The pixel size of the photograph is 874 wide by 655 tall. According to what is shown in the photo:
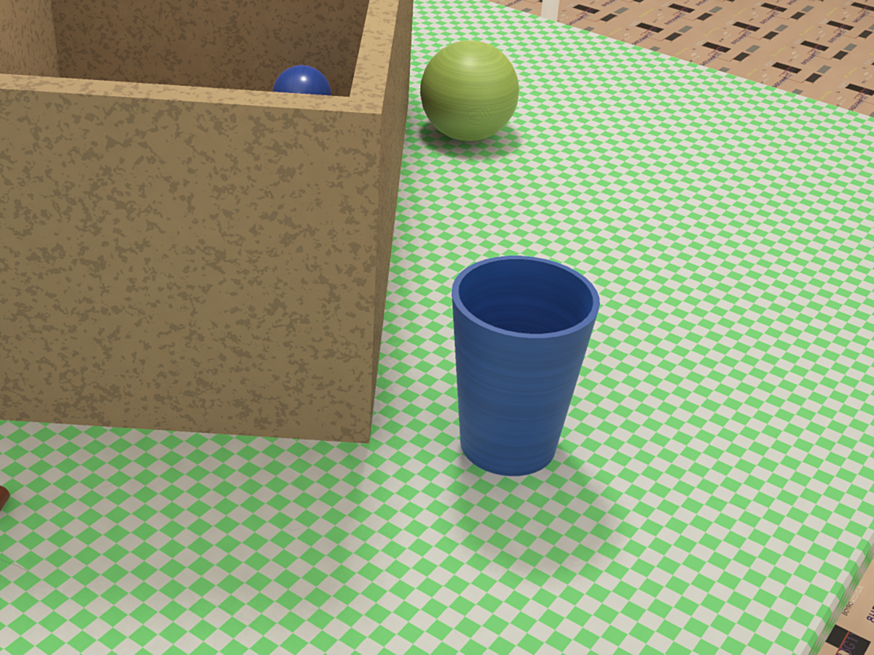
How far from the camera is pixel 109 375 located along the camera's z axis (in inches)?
22.52

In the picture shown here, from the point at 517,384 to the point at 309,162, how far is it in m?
0.13

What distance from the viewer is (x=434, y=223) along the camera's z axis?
0.76 m

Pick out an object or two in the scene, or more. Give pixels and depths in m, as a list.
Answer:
- ball [469,90]: 0.810 m

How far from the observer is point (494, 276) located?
57.2 centimetres

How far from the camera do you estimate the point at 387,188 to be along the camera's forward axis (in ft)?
2.01

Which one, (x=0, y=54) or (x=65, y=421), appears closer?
(x=65, y=421)

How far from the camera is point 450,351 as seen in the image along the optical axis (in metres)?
0.66

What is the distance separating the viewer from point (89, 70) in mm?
881

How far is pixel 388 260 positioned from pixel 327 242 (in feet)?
0.55

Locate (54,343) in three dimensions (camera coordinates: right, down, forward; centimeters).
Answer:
(-17.2, 0.7, 56.3)

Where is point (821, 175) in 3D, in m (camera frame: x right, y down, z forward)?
(0.260, -0.102, 0.844)

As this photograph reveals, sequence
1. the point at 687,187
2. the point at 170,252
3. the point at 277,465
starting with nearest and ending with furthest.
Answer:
the point at 170,252, the point at 277,465, the point at 687,187

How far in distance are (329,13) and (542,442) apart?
407 millimetres

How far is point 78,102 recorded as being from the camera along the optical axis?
49.4cm

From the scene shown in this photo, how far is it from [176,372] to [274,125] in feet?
0.44

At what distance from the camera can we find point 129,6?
0.85 metres

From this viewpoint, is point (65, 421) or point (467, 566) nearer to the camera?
point (467, 566)
